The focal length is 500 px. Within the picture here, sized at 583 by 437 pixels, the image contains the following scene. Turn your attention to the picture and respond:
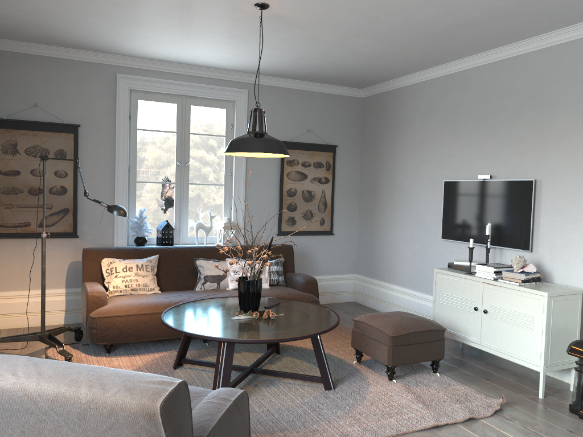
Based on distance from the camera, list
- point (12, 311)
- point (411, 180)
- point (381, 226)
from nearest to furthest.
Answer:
point (12, 311) < point (411, 180) < point (381, 226)

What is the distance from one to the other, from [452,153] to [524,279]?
5.58ft

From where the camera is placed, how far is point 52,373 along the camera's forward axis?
1.64 metres

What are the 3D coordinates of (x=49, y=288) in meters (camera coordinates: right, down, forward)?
(-2.42, 0.73, 5.05)

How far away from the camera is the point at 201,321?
3.49m

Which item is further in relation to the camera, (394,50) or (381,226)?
(381,226)

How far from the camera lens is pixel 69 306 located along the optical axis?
16.7ft

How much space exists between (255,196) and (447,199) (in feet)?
7.12

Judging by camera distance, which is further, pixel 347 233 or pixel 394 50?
pixel 347 233

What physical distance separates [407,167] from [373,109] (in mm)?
1029

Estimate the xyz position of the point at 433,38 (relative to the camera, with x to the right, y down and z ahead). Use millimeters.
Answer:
(1200, -1495, 4265)

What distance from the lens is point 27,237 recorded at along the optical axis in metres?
4.89

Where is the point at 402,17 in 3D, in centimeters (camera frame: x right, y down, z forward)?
(84, -149, 380)

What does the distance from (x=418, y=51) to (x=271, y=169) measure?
85.9 inches

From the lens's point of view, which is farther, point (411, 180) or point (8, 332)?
point (411, 180)

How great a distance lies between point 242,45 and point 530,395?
3739 millimetres

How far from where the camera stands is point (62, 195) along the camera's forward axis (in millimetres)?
5012

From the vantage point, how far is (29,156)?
16.0ft

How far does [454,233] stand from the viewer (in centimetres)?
499

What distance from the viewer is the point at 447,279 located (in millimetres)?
4398

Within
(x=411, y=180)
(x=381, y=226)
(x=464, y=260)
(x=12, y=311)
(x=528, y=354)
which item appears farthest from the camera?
(x=381, y=226)

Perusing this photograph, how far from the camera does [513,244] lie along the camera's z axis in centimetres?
436

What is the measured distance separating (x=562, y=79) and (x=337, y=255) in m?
3.33
